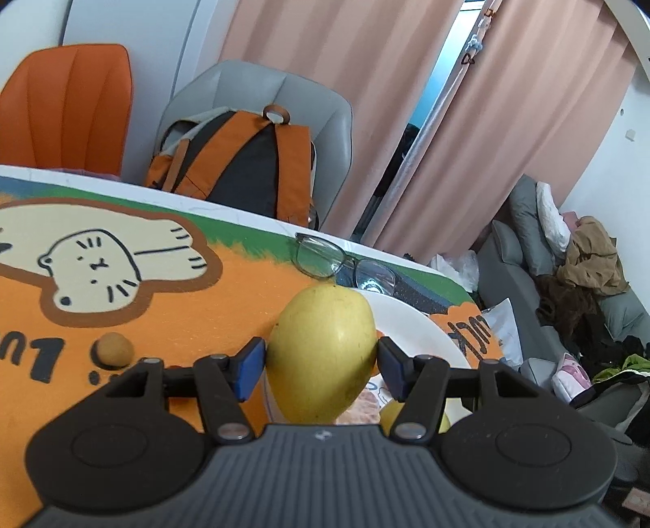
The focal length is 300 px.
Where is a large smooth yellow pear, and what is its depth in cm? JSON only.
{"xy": [321, 351], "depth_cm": 12.1}
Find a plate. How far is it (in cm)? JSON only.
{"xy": [414, 332], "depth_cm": 28.9}
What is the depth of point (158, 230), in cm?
30.0
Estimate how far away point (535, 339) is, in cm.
125.0
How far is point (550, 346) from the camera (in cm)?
115.5
